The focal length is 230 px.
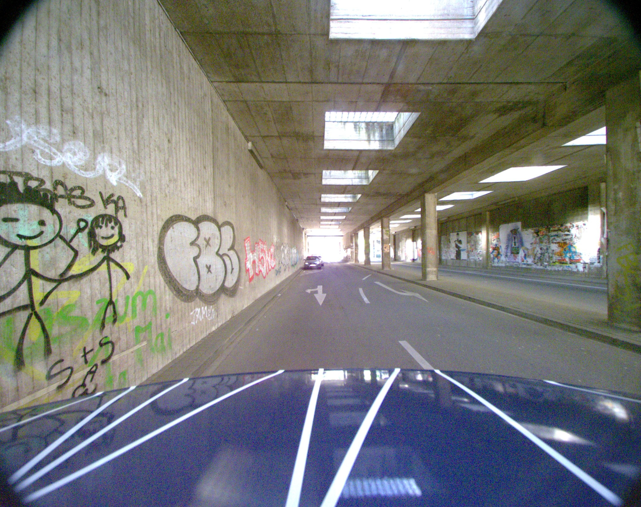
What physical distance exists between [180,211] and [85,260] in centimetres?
162

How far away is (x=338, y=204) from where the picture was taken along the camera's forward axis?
14.9m

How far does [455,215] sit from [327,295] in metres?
18.6

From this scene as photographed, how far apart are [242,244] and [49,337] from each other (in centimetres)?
460

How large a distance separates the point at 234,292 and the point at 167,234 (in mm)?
2727

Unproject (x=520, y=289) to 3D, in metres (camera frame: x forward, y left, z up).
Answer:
(9.15, -8.10, -1.35)

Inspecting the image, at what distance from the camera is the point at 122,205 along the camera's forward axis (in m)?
2.46

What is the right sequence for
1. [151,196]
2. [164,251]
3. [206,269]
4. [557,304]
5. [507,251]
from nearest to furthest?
[151,196] < [164,251] < [206,269] < [557,304] < [507,251]

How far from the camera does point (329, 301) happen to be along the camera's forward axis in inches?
310

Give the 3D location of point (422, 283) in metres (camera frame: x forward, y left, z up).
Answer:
(10.60, -4.75, -1.27)

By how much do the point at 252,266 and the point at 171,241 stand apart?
390 cm

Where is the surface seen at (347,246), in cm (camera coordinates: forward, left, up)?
(3992, -457, 166)

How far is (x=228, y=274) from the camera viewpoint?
17.3 ft

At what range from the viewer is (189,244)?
3694 mm

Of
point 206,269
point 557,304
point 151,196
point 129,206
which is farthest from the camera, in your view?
point 557,304

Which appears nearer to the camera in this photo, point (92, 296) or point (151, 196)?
point (92, 296)

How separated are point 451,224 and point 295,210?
1620 centimetres

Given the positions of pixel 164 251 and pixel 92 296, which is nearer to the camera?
pixel 92 296

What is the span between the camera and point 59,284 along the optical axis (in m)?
1.85

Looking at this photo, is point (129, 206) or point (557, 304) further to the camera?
point (557, 304)

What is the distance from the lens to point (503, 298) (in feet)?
22.5

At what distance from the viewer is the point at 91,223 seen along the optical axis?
211cm

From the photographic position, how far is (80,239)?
2.01 meters
